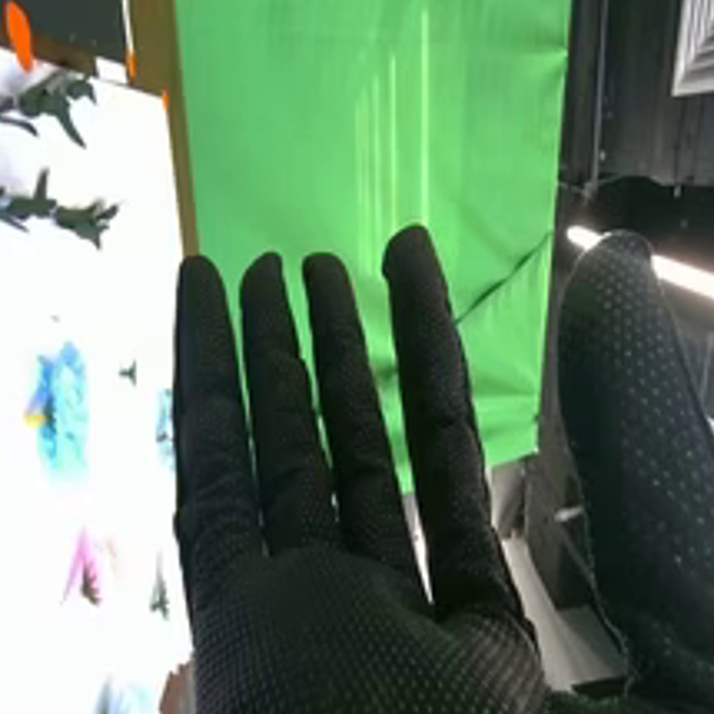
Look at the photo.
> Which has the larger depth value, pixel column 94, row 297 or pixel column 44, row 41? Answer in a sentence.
Of pixel column 94, row 297 and pixel column 44, row 41, the camera is farther from pixel column 94, row 297.
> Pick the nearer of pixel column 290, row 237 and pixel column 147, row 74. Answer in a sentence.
In the depth comparison of pixel column 290, row 237 and pixel column 147, row 74, the closer one is pixel column 147, row 74.
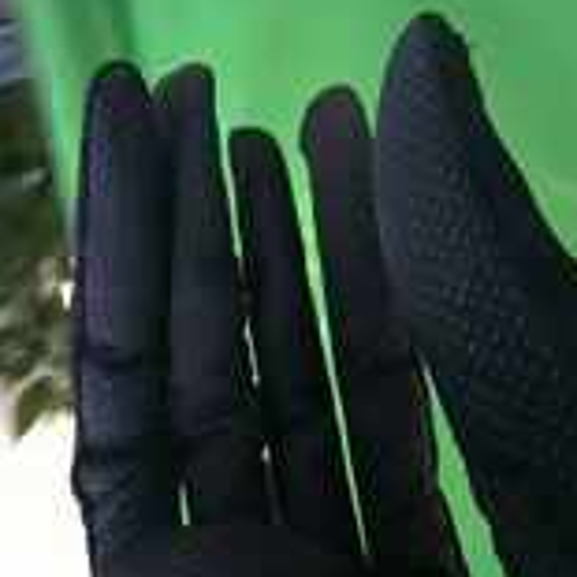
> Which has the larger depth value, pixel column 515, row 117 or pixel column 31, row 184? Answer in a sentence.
Of pixel column 515, row 117 and pixel column 31, row 184, the camera is farther from pixel column 31, row 184.
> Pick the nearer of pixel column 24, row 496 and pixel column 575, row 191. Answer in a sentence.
In the depth comparison of pixel column 24, row 496 and pixel column 575, row 191, the closer one is pixel column 575, row 191.
